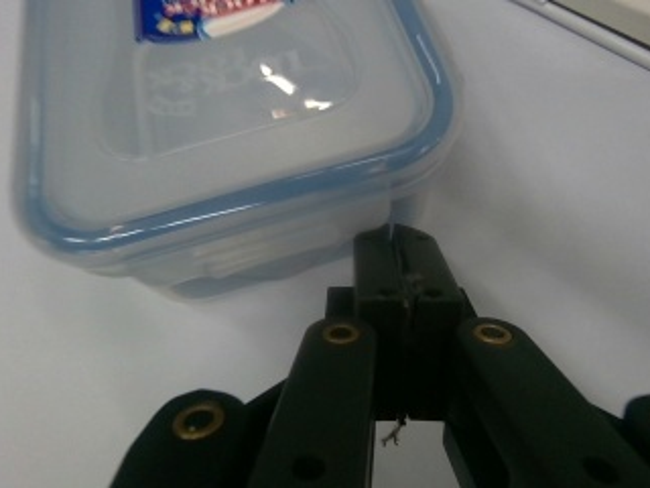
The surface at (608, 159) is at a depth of 0.13m.
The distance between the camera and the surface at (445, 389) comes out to 0.07m.
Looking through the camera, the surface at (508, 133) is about 0.14m away.
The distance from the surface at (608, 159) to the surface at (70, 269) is 0.17m.
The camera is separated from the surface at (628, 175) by 0.13m.
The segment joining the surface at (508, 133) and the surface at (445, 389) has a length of 0.10m.
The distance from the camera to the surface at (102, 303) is 0.13m.
